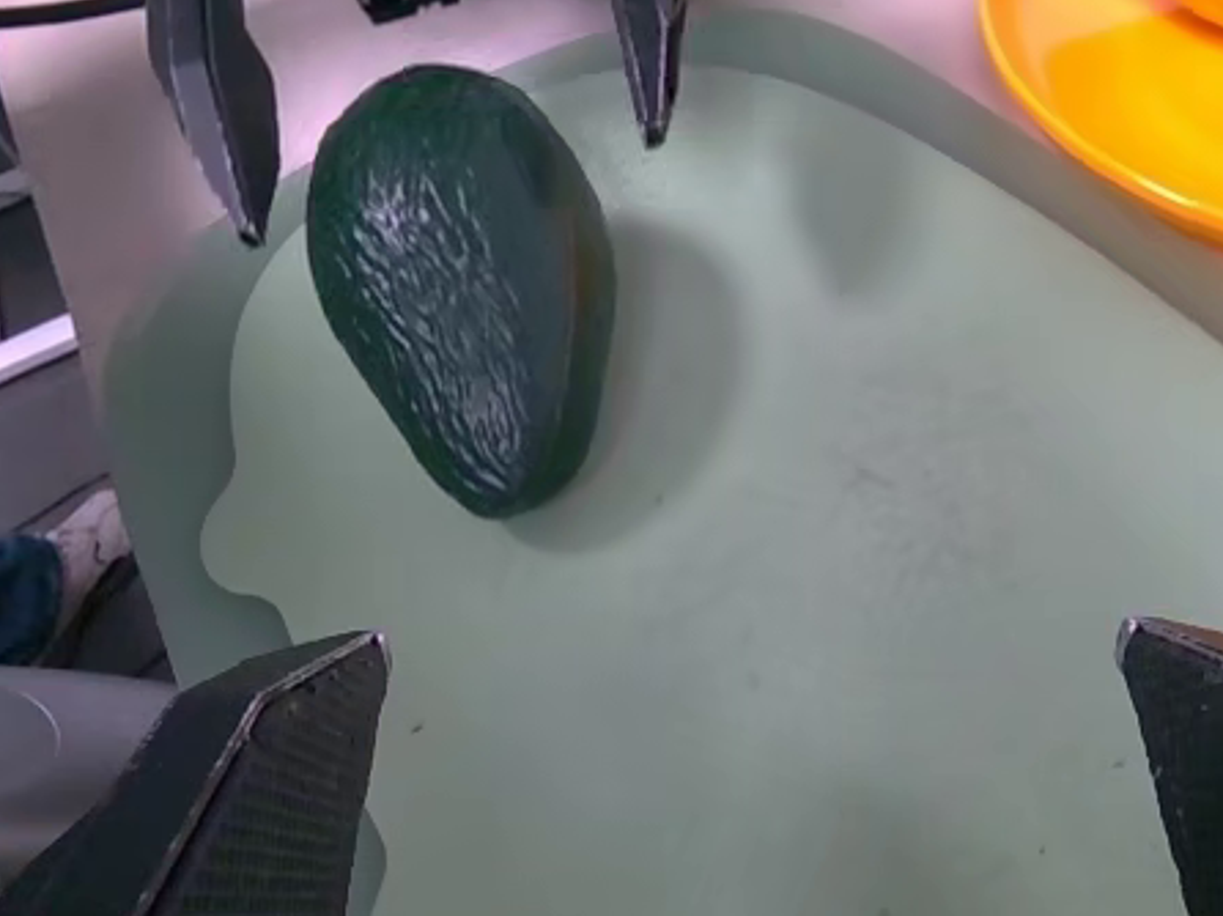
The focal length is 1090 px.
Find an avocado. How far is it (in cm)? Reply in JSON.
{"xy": [456, 220], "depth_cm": 19.4}
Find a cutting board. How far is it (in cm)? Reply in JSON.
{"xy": [760, 807], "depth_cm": 17.2}
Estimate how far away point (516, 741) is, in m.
0.186
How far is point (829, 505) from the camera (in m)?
0.200
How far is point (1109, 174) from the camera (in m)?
0.213
